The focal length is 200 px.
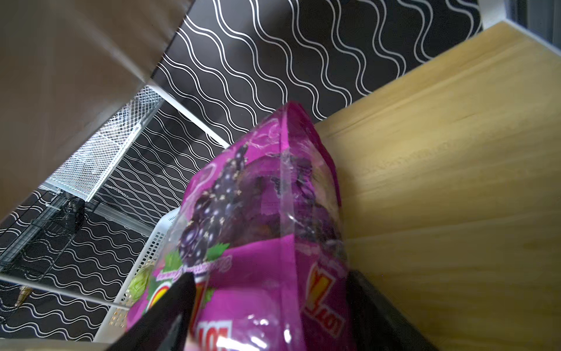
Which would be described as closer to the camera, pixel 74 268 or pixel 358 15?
pixel 358 15

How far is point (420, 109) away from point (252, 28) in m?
0.260

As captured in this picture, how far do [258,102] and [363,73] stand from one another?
18.6cm

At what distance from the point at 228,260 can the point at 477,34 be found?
228 mm

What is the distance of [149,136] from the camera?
51.5 cm

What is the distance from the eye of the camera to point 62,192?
0.716 m

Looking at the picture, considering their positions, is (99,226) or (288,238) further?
(99,226)

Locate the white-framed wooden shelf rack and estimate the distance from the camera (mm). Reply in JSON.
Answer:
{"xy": [440, 152], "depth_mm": 119}

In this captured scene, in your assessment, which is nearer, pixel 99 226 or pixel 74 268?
pixel 74 268

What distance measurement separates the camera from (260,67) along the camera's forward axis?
0.335 meters

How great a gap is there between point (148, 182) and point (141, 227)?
369mm

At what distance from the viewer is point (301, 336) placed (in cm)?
6.4

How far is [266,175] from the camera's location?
0.117 m

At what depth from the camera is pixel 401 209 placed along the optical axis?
4.59 inches

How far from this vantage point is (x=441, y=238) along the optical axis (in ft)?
0.317

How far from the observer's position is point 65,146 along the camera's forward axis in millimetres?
142

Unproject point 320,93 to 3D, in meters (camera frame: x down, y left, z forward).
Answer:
(-0.126, -0.089, 0.345)

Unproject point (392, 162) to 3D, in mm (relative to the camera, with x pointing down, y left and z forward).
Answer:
(-5, -86, 138)
